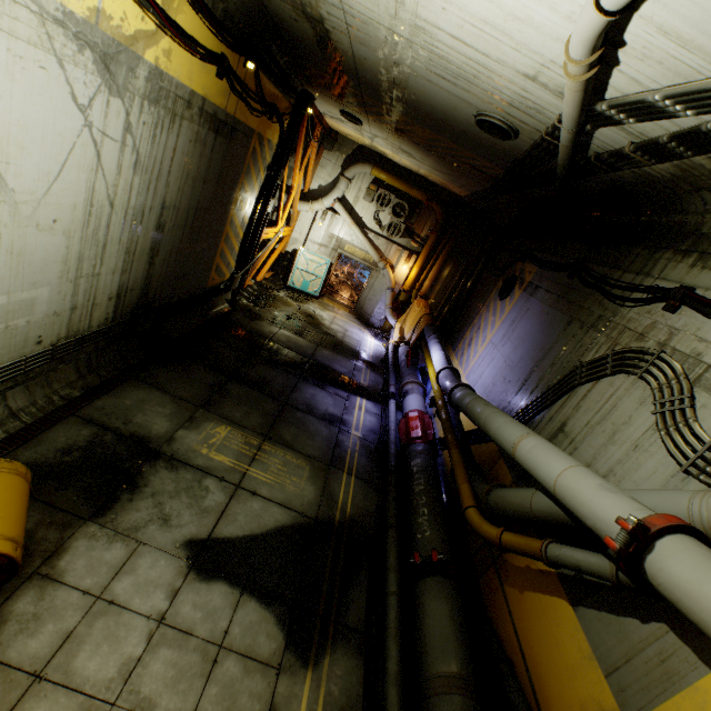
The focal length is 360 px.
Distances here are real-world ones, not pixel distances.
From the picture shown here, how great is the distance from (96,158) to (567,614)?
8658 mm

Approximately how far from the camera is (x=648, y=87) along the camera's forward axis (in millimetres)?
3504

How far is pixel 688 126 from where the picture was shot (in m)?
3.76

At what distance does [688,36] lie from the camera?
9.04 feet

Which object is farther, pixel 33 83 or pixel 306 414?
pixel 306 414

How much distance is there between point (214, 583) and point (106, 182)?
5.92m

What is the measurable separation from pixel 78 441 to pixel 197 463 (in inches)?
70.4

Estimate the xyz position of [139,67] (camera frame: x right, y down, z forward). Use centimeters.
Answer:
(-299, -399, 493)

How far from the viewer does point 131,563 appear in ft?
14.7

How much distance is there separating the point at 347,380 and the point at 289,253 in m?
9.07

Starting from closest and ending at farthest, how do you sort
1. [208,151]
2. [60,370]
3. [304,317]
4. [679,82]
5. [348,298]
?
[679,82]
[60,370]
[208,151]
[304,317]
[348,298]

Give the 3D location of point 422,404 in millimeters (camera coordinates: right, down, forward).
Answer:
(2013, 1481, 10648)

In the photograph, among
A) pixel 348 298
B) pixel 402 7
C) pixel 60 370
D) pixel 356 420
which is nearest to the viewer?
pixel 402 7

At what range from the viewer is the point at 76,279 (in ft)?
18.3

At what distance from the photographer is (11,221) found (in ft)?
13.9

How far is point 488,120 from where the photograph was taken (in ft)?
19.6

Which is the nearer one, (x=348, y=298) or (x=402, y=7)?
(x=402, y=7)

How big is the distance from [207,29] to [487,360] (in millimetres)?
9145

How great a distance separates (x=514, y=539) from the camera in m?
4.73

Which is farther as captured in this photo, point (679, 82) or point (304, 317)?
point (304, 317)

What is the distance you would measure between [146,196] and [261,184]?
5407 millimetres

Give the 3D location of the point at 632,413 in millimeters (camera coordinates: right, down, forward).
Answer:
(3780, 795, 4848)

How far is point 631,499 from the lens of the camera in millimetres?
3236
